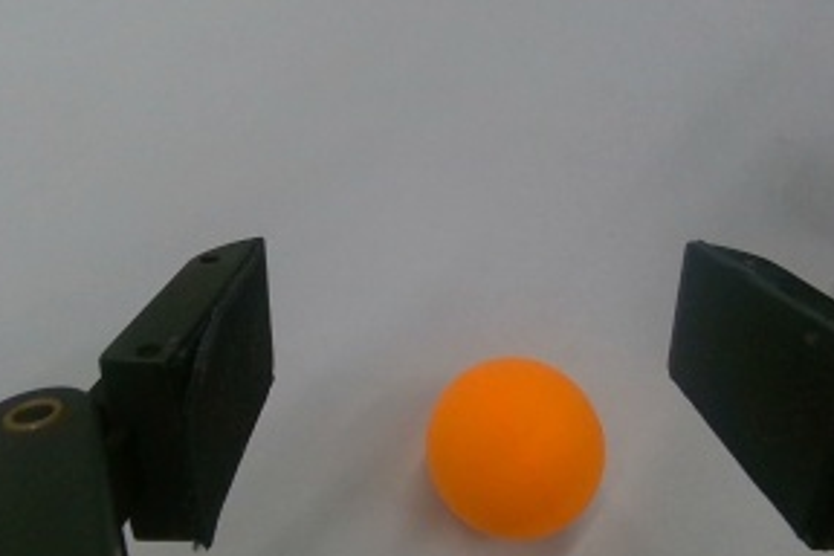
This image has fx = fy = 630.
Prompt: Measure the width of the orange ball from the image.
Response: approximately 3.8 cm

